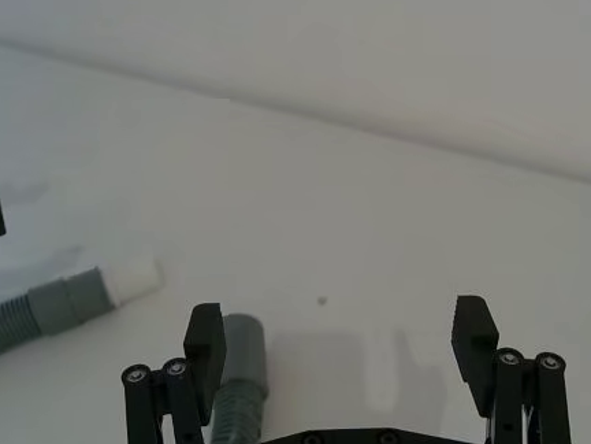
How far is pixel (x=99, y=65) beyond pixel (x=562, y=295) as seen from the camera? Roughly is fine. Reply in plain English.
Depth-wise, pixel (x=99, y=65) exceeds pixel (x=562, y=295) by 22 cm.

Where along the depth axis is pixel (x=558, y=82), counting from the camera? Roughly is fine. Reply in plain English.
The distance from the camera to pixel (x=558, y=82) comes out to 36 cm.

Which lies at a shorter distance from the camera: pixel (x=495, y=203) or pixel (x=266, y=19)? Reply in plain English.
When pixel (x=495, y=203) and pixel (x=266, y=19) are compared by distance to the camera, the closer is pixel (x=495, y=203).

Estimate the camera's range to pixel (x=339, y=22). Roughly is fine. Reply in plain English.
The estimated depth of pixel (x=339, y=22) from the camera is 41 cm.

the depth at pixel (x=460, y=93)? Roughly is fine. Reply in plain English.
The distance from the camera to pixel (x=460, y=93) is 40 cm.

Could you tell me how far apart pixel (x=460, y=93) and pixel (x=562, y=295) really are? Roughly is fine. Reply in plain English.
Pixel (x=460, y=93) and pixel (x=562, y=295) sit about 18 cm from each other.

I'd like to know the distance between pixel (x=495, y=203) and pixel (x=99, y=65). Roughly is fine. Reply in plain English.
The distance from pixel (x=495, y=203) to pixel (x=99, y=65) is 37 cm.

